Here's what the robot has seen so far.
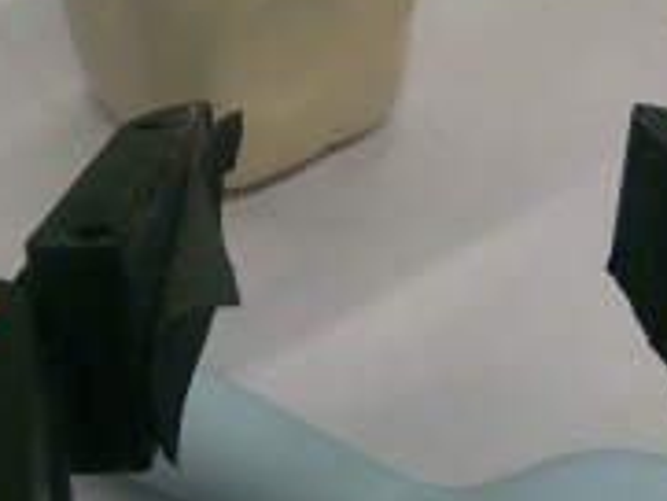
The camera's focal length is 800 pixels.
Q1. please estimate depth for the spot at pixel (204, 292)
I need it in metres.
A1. 0.10m

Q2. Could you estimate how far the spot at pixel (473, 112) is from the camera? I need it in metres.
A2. 0.26m

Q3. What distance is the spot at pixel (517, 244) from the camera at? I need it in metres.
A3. 0.23m

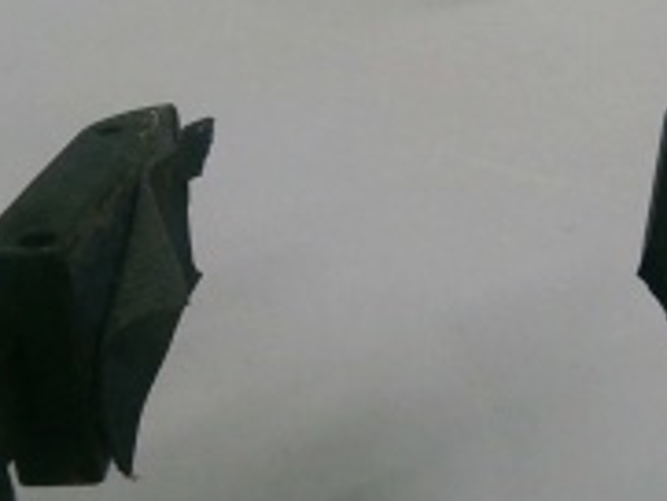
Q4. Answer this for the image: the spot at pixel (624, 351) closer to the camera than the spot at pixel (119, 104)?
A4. yep

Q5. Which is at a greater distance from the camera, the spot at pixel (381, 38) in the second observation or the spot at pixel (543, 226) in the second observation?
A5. the spot at pixel (381, 38) in the second observation

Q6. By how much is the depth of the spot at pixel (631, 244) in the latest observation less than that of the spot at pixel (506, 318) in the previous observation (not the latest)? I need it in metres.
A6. 0.03m

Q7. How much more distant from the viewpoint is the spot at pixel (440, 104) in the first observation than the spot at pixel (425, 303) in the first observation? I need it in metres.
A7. 0.05m

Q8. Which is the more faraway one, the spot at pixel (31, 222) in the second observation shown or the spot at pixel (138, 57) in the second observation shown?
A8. the spot at pixel (138, 57) in the second observation shown

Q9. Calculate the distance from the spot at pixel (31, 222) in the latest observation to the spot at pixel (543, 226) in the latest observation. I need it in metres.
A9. 0.12m

